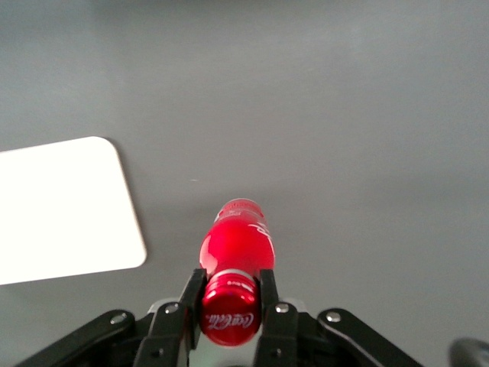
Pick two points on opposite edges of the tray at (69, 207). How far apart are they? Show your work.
True size ≈ 28.1 cm
Opposite edges: (57, 142), (74, 275)
Size in the image = √((74 − 57)² + (275 − 142)²) = 134 px
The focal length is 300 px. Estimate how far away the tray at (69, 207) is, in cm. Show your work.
Distance from the camera = focal length × true size / size in the image = 300 × 28.1 / 134 = 62.9 cm
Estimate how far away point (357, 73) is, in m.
0.49
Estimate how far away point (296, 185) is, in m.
0.55
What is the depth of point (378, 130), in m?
0.51
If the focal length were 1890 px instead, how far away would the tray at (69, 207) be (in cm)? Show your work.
Distance from the camera = focal length × true size / size in the image = 1890 × 28.1 / 134 = 396.3 cm
